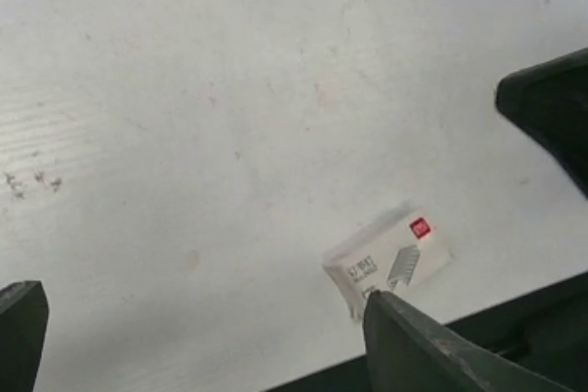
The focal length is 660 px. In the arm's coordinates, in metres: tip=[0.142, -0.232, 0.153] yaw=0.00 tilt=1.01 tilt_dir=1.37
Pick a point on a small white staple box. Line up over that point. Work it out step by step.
Small white staple box: at (399, 249)
Where the gripper would land: (118, 296)
Gap right in the picture ≈ 0.125 m
Gap up in the picture ≈ 0.022 m
Picture right, in the arm's axes = (cos(yaw), sin(yaw)) = (cos(0.00), sin(0.00)) = (1.000, 0.000)
Picture up, in the arm's axes = (-sin(yaw), cos(yaw)) = (0.000, 1.000)
Move = gap right * picture right + gap up * picture up = 0.125 * (1.000, 0.000) + 0.022 * (0.000, 1.000) = (0.125, 0.022) m
Goal = tip + move = (0.142, -0.232) + (0.125, 0.022) = (0.267, -0.210) m
Distance to move = sqrt(0.125^2 + 0.022^2) = 0.127 m
Lined up before the move (within 0.02 m)? 0.127 >= 0.02, so no
